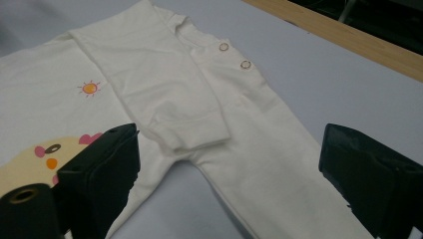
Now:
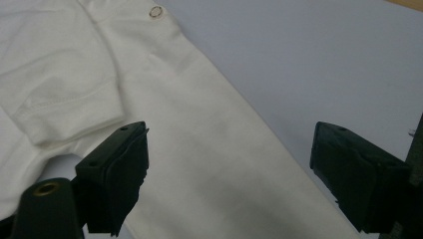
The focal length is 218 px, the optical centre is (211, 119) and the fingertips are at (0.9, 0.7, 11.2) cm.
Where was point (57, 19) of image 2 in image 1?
[168, 58]
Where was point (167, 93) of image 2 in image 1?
[256, 125]
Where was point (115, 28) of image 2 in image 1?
[212, 71]
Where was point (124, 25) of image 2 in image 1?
[220, 70]
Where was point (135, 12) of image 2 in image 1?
[228, 62]
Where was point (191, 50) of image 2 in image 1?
[274, 97]
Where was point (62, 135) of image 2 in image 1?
[188, 146]
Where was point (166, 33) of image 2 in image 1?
[255, 81]
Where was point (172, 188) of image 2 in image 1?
[266, 196]
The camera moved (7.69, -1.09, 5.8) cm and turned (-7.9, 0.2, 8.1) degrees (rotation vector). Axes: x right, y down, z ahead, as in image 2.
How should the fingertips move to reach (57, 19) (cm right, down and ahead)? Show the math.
Same point in image 1: (168, 58)
Lens distortion: small
Corrected for the turn = (168, 58) rotated by (7.9, -0.2, -8.1) degrees = (154, 31)
Parallax in x = 154 − 57 = 97 px
Pixels from centre = 154 − 211 = -57 px
Depth = (focal length × move right − pixels from centre × move ahead) / parallax = (218 × 7.69 − (-57) × 5.8) / 97 = (1676.42 − (-330.6)) / 97 = 2007.02 / 97 = 20.7 cm
Right of the camera ≈ -14.8 cm
Down from the camera ≈ -9.7 cm
From the fingertips = (right, down, depth) − fingertips = (-14.8, -9.7, 20.7) − (0.9, 0.7, 11.2) = (-15.7, -10.4, 9.5) cm
Would closing now pinch that exact spot? no
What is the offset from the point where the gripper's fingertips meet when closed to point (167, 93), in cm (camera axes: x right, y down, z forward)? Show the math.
Same point in image 1: (256, 125)
Lens distortion: small
Corrected for the turn = (256, 125) rotated by (7.9, -0.2, -8.1) degrees = (254, 89)
Parallax in x = 254 − 167 = 87 px
Pixels from centre = 254 − 211 = 43 px
Depth = (focal length × move right − pixels from centre × move ahead) / parallax = (218 × 7.69 − 43 × 5.8) / 87 = (1676.42 − 249.4) / 87 = 1427.02 / 87 = 16.4 cm
Right of the camera = (x − centre x) × depth / focal length = (167 − 211) × 16.4 / 218 = -3.3 cm
Down from the camera = (y − centre y) × depth / focal length = (93 − 119) × 16.4 / 218 = -2.0 cm
From the fingertips = (right, down, depth) − fingertips = (-3.3, -2.0, 16.4) − (0.9, 0.7, 11.2) = (-4.2, -2.7, 5.2) cm
Would closing now pinch that exact spot? no
